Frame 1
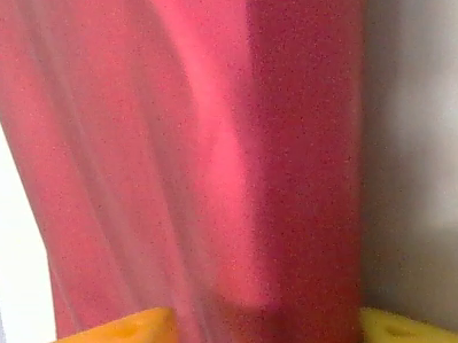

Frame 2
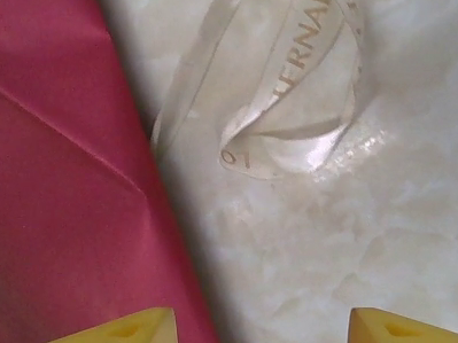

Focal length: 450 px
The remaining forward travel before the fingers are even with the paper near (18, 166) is 15.5 centimeters.
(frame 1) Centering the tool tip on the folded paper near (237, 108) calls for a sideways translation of 0.4 centimeters left.
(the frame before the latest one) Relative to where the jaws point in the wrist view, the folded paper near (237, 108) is 4.8 centimeters up.
